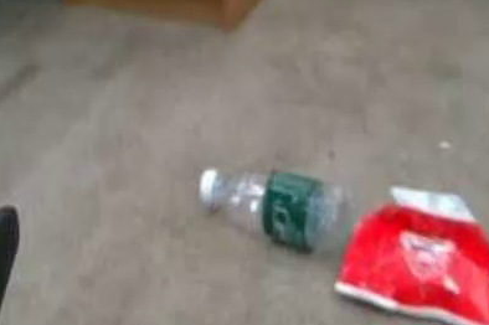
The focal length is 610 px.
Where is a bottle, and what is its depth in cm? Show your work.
Pixel: (299, 211)
Endpoints: (200, 188), (346, 225)
Span in the image = sqrt((346 - 200)**2 + (225 - 188)**2) = 151 px
Actual span ~ 17.8 cm
Distance from the camera = focal length * actual span / span in the image = 610 * 17.8 / 151 = 71.9 cm
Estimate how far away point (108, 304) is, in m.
0.664
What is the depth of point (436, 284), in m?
0.605
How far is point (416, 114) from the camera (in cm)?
88.4
